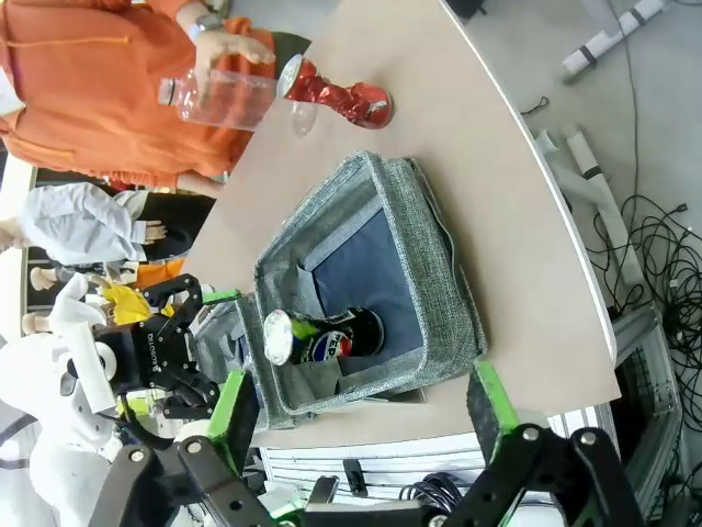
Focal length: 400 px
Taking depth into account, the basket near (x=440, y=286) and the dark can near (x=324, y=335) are 15.0 centimeters apart.
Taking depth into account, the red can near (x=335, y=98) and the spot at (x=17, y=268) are 545.7 centimeters apart.
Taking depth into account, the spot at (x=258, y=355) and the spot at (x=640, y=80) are 123.4 centimeters apart.
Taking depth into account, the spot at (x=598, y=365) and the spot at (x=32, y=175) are 503.7 centimeters apart.
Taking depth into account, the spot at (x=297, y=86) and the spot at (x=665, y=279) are 108.8 centimeters apart.
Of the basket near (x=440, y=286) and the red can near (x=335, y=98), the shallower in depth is the basket.
